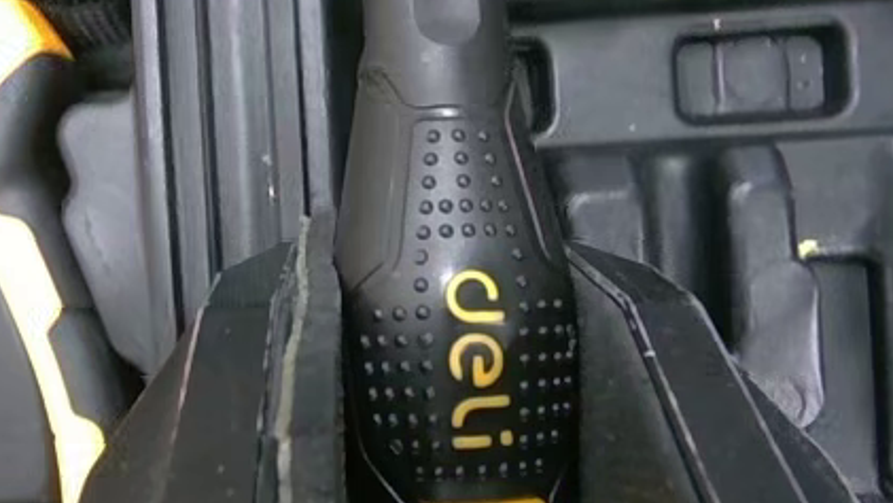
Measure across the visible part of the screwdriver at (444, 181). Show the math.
True span ≈ 2.0 cm
Edge pixels: (345, 187), (544, 177)
Span in pixels = √((544 − 345)² + (187 − 177)²) = 199 px
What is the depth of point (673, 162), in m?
0.114
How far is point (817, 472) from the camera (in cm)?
6.0
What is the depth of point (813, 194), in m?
0.116
